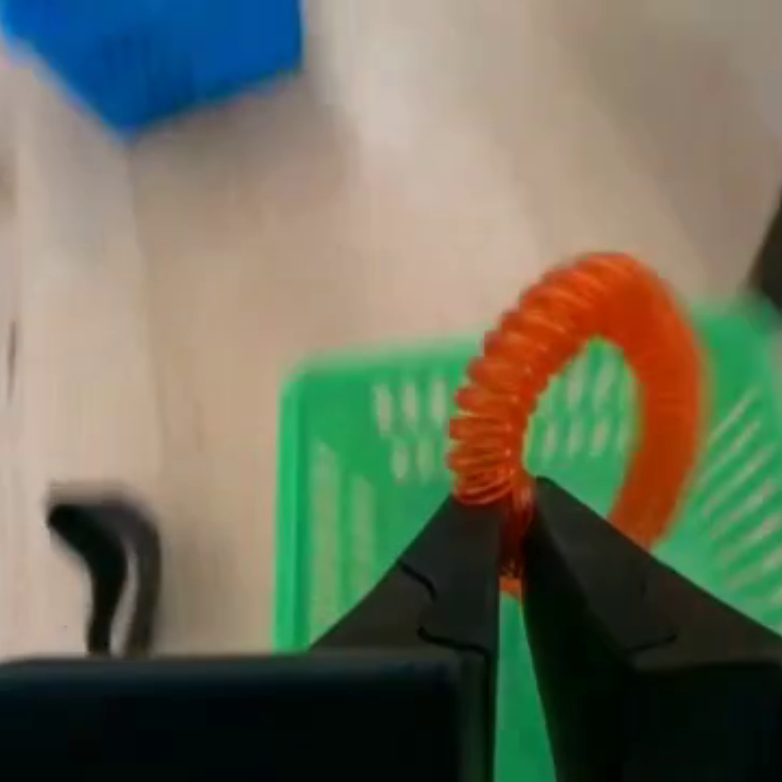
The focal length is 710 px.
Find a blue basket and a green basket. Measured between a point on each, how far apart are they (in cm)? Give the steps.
Blue basket: pixel (153, 57), depth ≈ 27.1 cm
Green basket: pixel (370, 402), depth ≈ 17.6 cm
Offset across the image ≈ 16.1 cm
Depth offset = 27.1 - 17.6 = 9.5 cm
Distance = sqrt(offset across the image^2 + depth offset^2) = sqrt(16.1^2 + 9.5^2) = 18.7 cm
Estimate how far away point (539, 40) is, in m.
0.299
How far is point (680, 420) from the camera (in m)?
0.110
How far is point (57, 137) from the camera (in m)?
0.305
